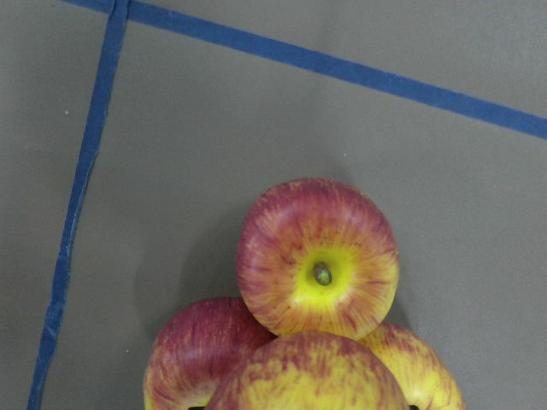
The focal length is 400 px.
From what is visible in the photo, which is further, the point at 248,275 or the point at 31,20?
the point at 31,20

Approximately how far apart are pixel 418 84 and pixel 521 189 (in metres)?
0.077

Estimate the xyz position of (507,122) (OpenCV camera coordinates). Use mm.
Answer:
(119, -43, 202)

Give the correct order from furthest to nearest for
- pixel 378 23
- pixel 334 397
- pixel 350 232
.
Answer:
1. pixel 378 23
2. pixel 350 232
3. pixel 334 397

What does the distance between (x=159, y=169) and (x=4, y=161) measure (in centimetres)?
8.4

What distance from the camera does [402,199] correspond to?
20.8 cm

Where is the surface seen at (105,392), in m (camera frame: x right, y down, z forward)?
(-0.096, 0.106, 0.227)

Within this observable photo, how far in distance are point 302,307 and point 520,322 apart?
0.459 ft

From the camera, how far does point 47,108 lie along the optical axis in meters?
0.207

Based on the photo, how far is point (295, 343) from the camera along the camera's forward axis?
0.424ft

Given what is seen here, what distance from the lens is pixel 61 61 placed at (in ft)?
0.670

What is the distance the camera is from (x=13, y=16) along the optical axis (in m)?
0.202

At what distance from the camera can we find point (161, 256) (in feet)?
0.708

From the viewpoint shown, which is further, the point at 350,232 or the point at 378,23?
the point at 378,23

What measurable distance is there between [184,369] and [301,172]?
0.356 feet

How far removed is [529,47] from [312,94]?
0.110 m

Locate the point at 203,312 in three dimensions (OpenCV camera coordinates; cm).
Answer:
(-3.1, 4.7, 17.9)

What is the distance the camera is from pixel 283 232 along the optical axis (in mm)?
150

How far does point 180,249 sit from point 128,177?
47mm

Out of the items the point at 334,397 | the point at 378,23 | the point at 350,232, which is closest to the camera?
the point at 334,397

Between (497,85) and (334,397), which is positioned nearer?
(334,397)

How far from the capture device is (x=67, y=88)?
20.6 cm

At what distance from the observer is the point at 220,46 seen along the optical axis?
201 mm
